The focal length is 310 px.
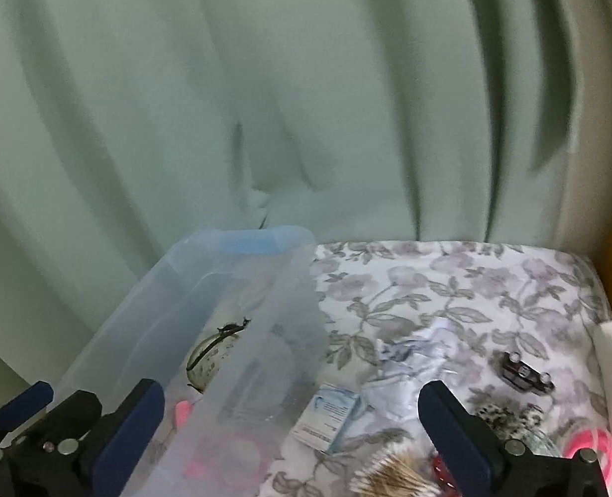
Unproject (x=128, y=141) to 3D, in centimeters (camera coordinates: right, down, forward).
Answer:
(-27.6, -18.1, 40.7)

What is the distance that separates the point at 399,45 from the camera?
0.291 m

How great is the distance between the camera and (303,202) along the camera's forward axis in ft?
1.687

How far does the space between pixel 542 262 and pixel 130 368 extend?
59.9 cm

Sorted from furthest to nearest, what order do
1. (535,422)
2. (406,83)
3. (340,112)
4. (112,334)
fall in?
(340,112)
(406,83)
(112,334)
(535,422)

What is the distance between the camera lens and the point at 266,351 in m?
0.241

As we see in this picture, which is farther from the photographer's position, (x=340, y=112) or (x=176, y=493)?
(x=340, y=112)

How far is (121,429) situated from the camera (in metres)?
0.066

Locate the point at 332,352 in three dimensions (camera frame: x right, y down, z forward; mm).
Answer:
(35, 132, 372)

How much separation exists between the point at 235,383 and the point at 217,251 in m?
0.223

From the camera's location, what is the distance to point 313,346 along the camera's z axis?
33.2 centimetres

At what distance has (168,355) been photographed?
0.378m

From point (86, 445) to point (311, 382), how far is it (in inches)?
12.27

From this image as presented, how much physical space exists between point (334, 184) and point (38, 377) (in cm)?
49.4

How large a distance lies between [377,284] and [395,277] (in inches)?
1.22

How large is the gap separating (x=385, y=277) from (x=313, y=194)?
0.566ft

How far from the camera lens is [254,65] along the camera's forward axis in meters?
0.346

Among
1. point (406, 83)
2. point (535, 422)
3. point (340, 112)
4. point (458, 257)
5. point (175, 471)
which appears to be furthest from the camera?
point (458, 257)

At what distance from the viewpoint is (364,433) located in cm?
27.2

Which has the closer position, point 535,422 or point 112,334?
point 535,422

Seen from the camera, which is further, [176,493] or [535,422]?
[535,422]

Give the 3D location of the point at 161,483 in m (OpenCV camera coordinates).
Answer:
(-0.091, 0.145, 0.133)

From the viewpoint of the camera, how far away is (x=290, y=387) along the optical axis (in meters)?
0.290
